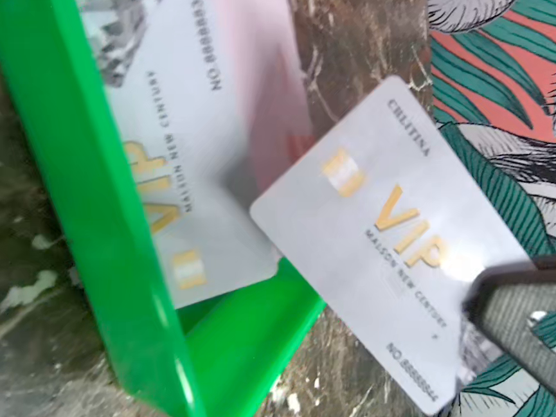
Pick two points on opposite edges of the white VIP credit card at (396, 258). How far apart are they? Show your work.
Physical size ≈ 5.4 cm
Edges: (336, 312), (478, 187)
Size in pixels = √((478 − 336)² + (312 − 187)²) = 189 px
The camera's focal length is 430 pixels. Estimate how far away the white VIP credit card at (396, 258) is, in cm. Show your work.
Depth = focal length × physical size ÷ size in pixels = 430 × 5.4 ÷ 189 = 12.3 cm
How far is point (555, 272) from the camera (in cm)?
13.1
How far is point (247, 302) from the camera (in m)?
0.184
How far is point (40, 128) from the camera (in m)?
0.108
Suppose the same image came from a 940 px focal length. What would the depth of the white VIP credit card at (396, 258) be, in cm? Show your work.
Depth = focal length × physical size ÷ size in pixels = 940 × 5.4 ÷ 189 = 26.9 cm
